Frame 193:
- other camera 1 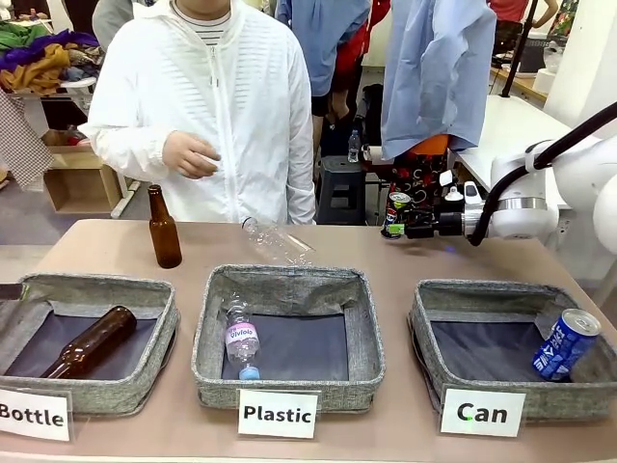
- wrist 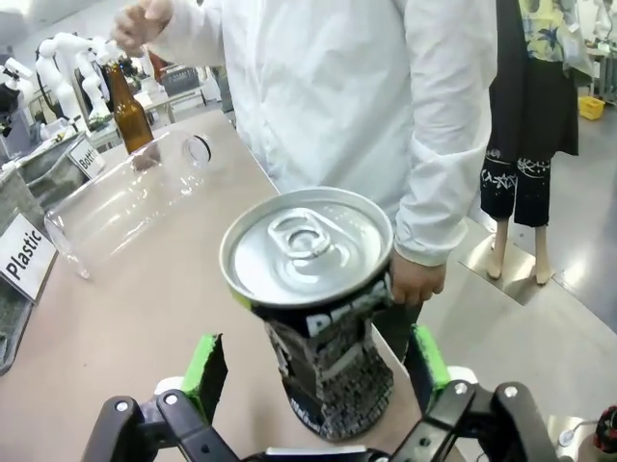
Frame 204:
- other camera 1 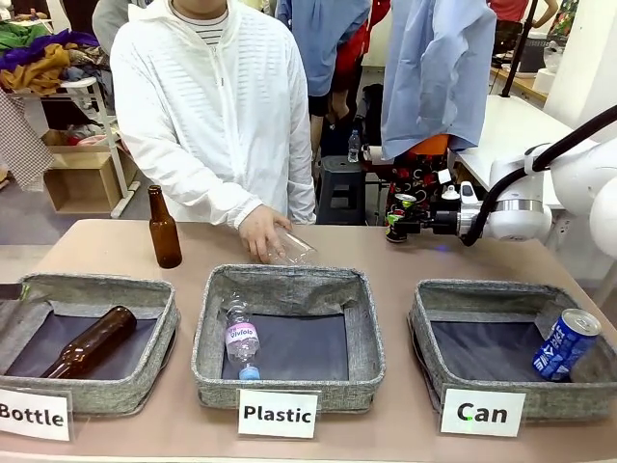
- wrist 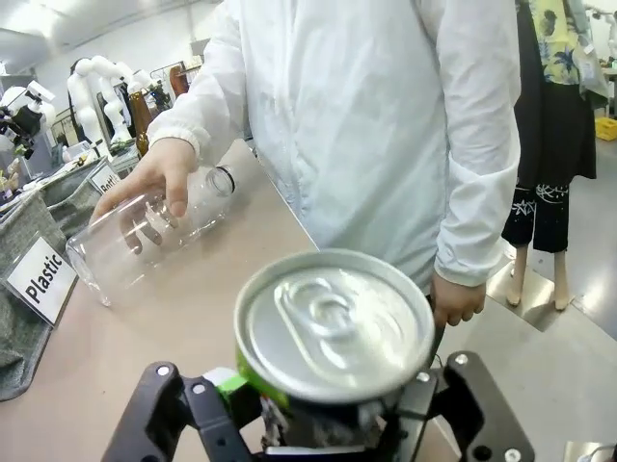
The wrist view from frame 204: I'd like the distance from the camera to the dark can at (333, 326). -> around 9.1 cm
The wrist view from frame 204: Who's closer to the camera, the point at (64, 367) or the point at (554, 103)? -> the point at (64, 367)
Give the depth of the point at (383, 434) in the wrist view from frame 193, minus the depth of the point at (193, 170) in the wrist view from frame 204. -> -26.4 cm
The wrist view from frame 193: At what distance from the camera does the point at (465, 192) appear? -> around 37.5 cm
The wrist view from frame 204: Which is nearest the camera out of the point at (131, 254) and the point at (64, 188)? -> the point at (131, 254)
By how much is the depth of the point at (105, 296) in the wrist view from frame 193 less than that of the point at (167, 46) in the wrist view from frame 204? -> 410.5 cm
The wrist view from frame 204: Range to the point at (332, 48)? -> around 36.5 cm
